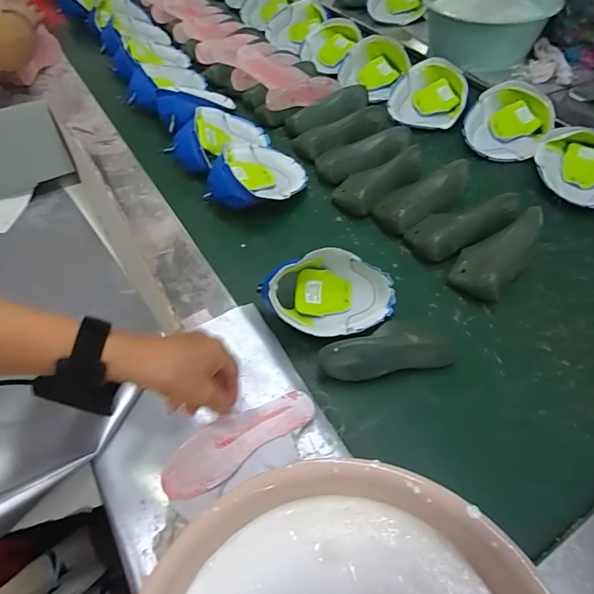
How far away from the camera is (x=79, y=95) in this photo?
103.1 cm

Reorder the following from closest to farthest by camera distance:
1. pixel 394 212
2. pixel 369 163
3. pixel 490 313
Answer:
pixel 490 313 < pixel 394 212 < pixel 369 163

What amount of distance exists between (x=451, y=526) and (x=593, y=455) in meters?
0.279

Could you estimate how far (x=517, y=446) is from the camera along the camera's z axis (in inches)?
19.74

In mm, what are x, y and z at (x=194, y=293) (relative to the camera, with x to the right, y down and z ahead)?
(-152, -5, 619)

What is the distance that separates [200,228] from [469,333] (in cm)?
47.6

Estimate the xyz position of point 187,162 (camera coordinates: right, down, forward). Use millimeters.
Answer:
(-213, -260, 802)

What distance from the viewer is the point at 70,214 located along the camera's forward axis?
2.381 feet

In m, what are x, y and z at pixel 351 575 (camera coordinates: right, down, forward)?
(0.042, 0.218, 0.330)

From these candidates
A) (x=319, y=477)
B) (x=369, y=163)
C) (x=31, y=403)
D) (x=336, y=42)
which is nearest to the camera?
(x=319, y=477)

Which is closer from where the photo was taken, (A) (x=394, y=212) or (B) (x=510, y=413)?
(B) (x=510, y=413)

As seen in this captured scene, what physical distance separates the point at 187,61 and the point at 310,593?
121.6 centimetres

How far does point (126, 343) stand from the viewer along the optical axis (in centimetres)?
34.4

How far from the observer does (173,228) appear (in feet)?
2.310

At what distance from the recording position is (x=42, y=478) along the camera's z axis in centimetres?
41.5

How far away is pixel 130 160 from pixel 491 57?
89.8 cm

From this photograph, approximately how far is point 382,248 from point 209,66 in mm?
725

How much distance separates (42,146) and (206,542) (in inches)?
28.14

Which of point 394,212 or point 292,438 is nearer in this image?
point 292,438

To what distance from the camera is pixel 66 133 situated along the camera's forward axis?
72.7 centimetres

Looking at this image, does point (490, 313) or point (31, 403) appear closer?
point (31, 403)

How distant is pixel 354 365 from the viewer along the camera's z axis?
0.529 meters

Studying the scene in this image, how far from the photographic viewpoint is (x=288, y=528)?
34.7 centimetres
